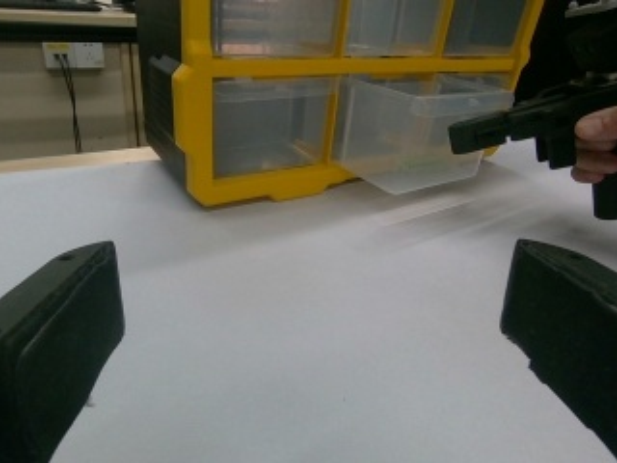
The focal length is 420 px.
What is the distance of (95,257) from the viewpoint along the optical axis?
0.081 meters

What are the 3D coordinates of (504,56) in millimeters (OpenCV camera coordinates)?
(211, -190, 475)

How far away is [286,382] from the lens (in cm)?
20.5

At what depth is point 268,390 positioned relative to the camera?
0.654 feet

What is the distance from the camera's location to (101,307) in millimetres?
80

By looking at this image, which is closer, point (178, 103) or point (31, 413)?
point (31, 413)

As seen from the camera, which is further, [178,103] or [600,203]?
[600,203]

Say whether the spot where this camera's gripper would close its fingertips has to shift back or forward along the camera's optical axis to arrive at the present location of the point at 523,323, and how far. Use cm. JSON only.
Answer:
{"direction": "back", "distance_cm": 2.1}

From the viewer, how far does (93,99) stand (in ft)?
4.864

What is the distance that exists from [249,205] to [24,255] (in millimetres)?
177

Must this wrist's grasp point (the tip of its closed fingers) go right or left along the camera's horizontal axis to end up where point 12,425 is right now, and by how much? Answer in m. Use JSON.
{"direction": "left", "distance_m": 0.042}

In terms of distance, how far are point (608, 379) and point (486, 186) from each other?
0.425 meters

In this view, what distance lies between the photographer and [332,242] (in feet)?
1.074

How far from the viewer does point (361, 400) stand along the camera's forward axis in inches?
7.94

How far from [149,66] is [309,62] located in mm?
139

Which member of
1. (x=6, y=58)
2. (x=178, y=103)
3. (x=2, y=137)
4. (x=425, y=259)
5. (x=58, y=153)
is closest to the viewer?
(x=178, y=103)

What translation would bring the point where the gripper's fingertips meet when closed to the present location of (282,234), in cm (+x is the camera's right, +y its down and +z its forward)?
(-2.0, -0.5, 21.7)

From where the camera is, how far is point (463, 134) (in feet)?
1.119

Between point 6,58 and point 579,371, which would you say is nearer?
point 579,371

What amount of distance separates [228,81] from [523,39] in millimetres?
348

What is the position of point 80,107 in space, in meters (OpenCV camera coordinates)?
(-0.846, -0.461, 1.470)

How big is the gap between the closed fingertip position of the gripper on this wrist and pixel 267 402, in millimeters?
109

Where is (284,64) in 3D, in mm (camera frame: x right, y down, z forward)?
(-19, -129, 324)

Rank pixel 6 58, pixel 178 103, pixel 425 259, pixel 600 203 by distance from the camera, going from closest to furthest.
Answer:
pixel 178 103
pixel 425 259
pixel 600 203
pixel 6 58

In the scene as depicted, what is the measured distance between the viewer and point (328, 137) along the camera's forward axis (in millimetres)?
390

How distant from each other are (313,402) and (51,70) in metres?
1.607

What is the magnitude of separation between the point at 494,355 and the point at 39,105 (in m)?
1.651
